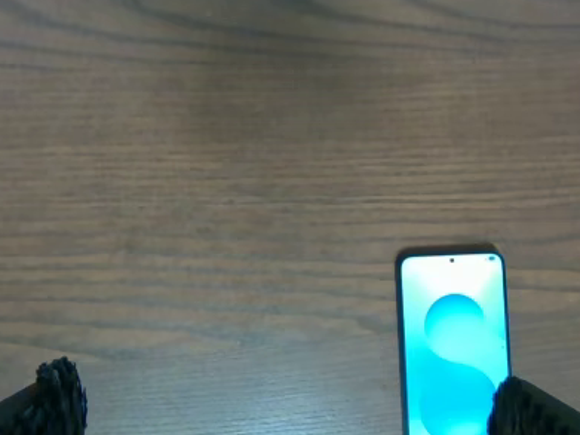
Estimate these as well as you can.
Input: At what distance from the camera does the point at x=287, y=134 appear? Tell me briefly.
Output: 33.1 cm.
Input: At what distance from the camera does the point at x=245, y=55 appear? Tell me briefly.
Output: 33.4 cm.
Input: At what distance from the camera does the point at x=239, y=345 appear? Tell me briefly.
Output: 31.3 cm.
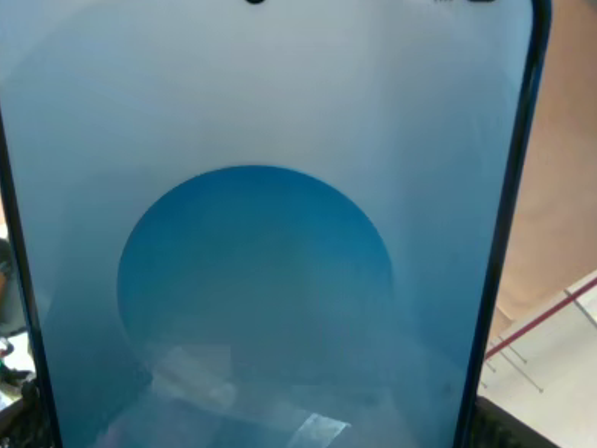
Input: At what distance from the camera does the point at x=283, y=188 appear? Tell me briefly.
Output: 7.4 cm.
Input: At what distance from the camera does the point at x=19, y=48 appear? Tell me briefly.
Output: 6.6 cm.
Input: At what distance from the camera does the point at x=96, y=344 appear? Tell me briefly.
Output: 7.9 cm.
